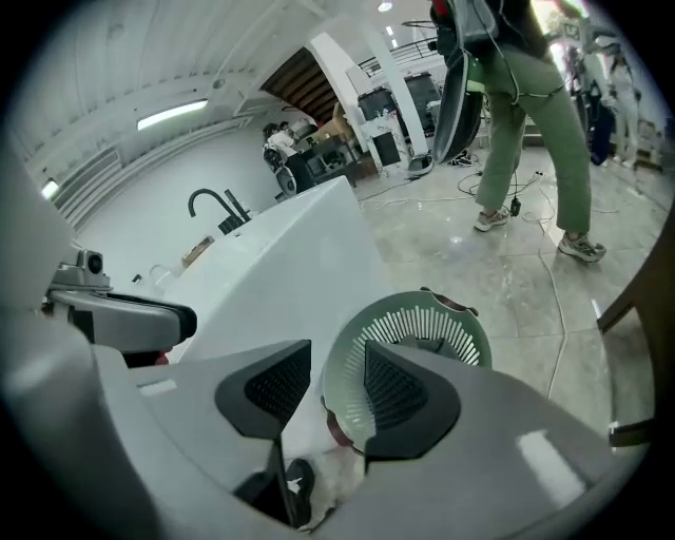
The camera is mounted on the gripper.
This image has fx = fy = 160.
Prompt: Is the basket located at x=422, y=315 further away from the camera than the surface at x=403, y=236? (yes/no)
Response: no

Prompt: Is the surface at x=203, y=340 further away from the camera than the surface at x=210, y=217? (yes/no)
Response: no

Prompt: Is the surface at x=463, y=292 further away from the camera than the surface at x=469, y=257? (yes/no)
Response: no

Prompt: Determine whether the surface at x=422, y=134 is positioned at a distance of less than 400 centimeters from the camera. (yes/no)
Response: yes

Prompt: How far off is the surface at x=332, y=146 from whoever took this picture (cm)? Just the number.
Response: 202.0

